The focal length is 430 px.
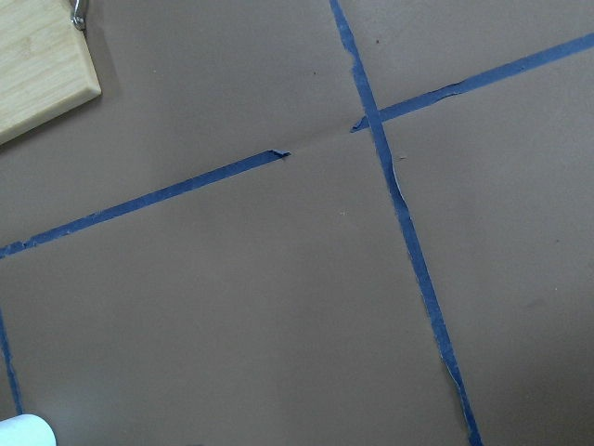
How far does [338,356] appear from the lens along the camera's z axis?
0.34m

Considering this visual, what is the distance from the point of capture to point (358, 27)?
0.34 metres

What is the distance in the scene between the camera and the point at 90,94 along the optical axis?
386 millimetres

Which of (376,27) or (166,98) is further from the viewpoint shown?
(166,98)

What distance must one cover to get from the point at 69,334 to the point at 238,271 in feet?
0.58

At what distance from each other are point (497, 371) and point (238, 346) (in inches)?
8.06

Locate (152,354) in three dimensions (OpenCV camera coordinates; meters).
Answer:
(-0.129, 0.118, 0.380)

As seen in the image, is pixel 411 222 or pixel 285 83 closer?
pixel 411 222

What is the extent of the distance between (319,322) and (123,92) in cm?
26.9

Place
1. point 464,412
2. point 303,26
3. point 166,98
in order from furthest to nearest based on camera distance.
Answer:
point 166,98, point 303,26, point 464,412

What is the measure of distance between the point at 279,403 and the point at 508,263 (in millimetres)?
212

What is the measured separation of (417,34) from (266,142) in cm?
14.6

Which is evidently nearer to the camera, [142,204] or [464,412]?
[464,412]

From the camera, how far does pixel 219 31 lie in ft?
1.22

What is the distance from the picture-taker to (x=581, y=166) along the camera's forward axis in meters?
0.31

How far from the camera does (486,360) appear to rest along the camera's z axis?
32.2cm

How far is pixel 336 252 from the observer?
1.137ft

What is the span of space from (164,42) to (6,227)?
23.4cm

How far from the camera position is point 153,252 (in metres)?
0.38

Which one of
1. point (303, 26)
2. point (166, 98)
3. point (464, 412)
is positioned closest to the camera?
point (464, 412)

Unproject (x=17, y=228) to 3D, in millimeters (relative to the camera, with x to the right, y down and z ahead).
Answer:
(-270, 6, 412)

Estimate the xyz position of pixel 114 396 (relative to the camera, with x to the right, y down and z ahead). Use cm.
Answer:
(-16.6, 15.8, 38.8)

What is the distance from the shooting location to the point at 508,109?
0.32m
